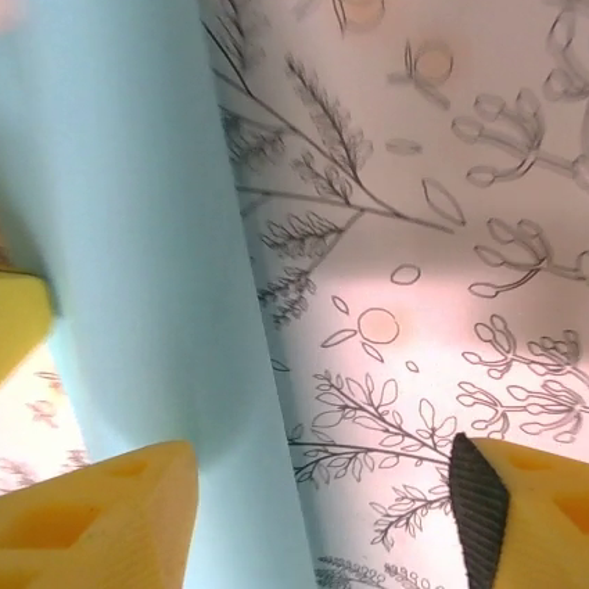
Question: After a 2 cm push forward along its pointing axis, is the end effector still shy of the teal paper at (130, 172)? Answer yes or no.
Answer: yes

Question: need the TCP aimed at the teal paper at (130, 172), camera frame up or down? Use a full sentence.
Answer: As shown by the wrist cam, the gripper reaches the teal paper at (130, 172) in aim by moving up.

Question: Identify whether the teal paper at (130, 172) is left or right of the gripper in the image. Use a full sentence.
Answer: Horizontally, the teal paper at (130, 172) is offset from the gripper to the left.

